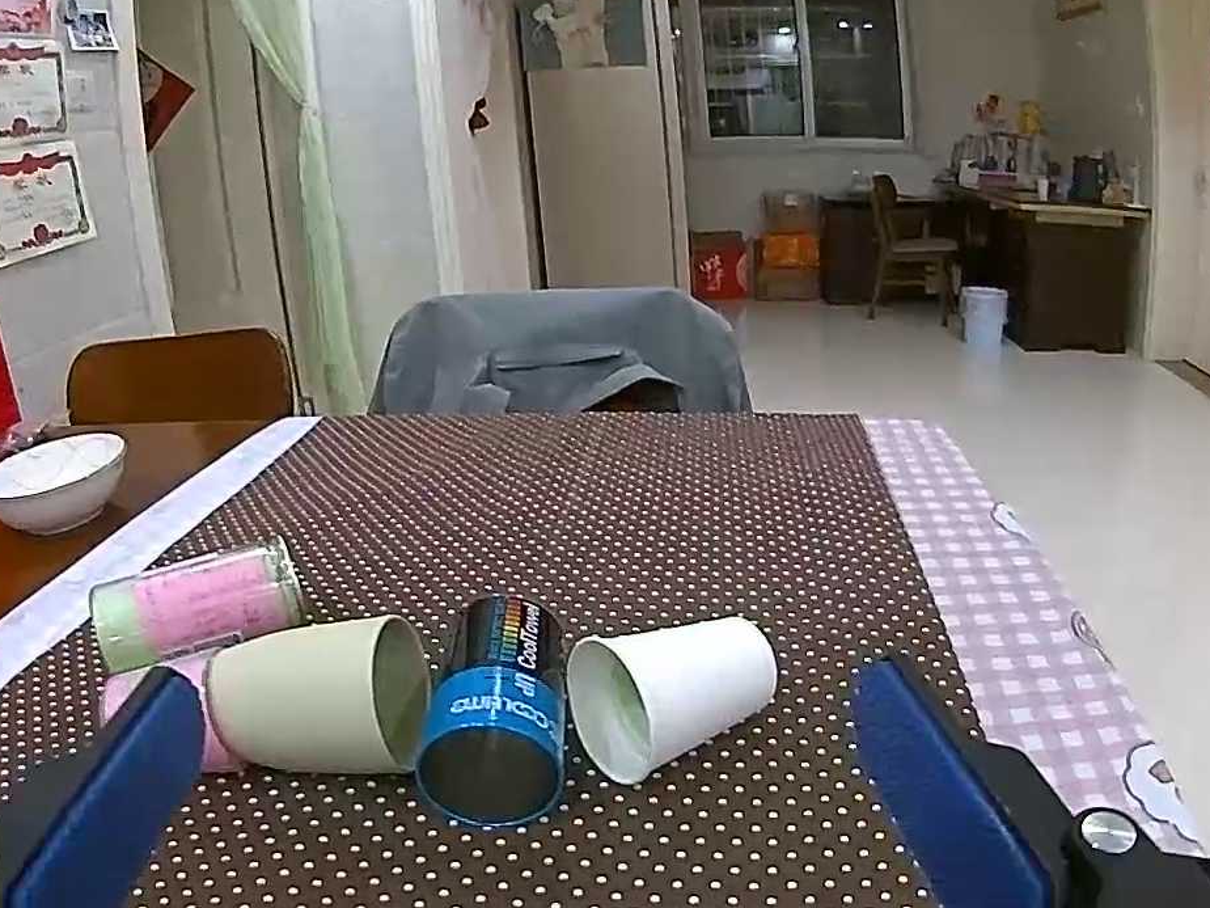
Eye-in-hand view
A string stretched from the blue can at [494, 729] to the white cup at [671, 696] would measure 8 centimeters.
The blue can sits 32 centimeters from the camera.
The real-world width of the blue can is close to 6 centimeters.
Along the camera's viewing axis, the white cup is 34 centimeters out.
